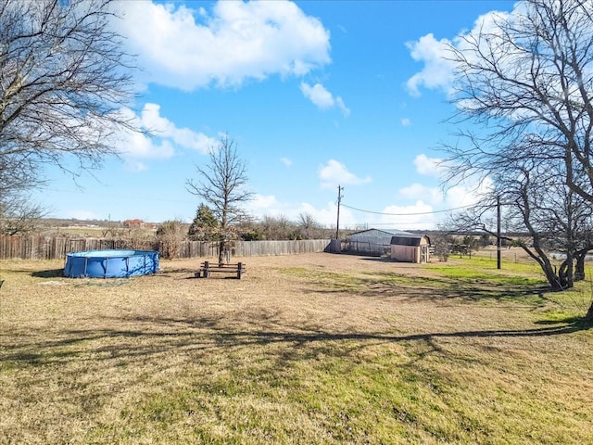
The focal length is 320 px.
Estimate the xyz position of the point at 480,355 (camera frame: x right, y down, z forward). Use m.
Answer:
(3.32, 2.40, 5.82)

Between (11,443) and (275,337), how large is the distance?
160 inches

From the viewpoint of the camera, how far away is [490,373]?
16.4 feet

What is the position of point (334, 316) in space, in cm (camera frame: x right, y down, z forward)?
(100, 245, 839)

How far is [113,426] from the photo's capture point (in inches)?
127

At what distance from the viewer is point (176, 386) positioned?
410 centimetres

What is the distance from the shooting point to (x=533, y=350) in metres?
6.24

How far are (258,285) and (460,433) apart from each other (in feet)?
35.5

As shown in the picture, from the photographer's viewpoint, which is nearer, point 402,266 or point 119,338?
point 119,338

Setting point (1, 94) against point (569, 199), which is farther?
point (569, 199)

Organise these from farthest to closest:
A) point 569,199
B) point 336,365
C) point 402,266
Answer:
1. point 402,266
2. point 569,199
3. point 336,365

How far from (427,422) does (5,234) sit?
25.6 meters

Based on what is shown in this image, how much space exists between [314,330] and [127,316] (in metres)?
4.49

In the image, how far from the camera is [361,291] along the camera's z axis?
42.9 ft

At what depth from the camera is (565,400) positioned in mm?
4262

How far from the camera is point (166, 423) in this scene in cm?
329

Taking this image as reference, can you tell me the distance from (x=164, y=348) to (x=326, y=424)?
3348 mm

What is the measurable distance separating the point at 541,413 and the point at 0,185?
28.8ft

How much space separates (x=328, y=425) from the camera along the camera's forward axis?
3.37 metres

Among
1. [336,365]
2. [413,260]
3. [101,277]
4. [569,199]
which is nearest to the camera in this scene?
[336,365]

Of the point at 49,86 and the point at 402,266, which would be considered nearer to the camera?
the point at 49,86

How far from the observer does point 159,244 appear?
973 inches

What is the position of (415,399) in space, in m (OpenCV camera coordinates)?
(1.49, 2.21, 4.02)
